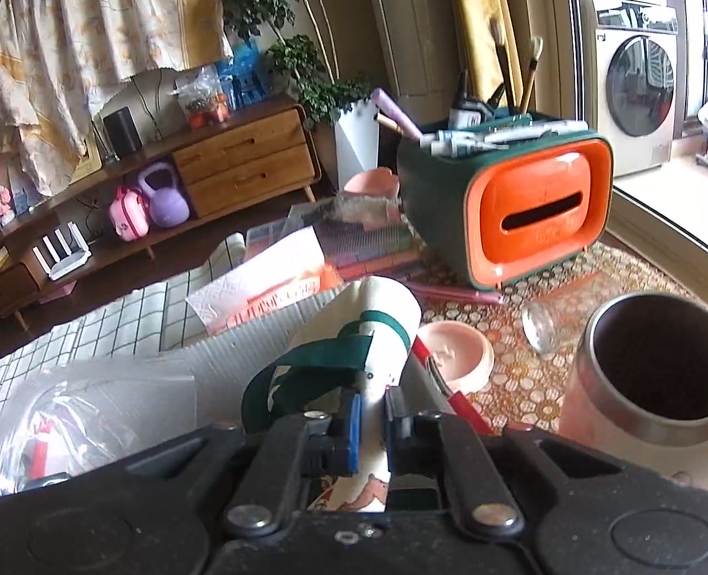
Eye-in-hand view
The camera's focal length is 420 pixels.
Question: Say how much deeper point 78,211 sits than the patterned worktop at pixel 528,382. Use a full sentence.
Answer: Point 78,211 is more remote from the camera than the patterned worktop at pixel 528,382 by 51.6 inches.

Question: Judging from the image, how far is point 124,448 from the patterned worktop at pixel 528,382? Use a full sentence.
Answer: In the real scene, point 124,448 and the patterned worktop at pixel 528,382 are separated by 13.1 inches, point to point.

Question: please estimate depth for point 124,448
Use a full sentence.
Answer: The camera is separated from point 124,448 by 11.0 inches.

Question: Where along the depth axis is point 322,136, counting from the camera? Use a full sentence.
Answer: Seen from the camera, point 322,136 lies at a depth of 61.7 inches.

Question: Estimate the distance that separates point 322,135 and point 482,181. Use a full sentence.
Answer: The real-world distance between point 322,135 and point 482,181 is approximately 53.9 inches.

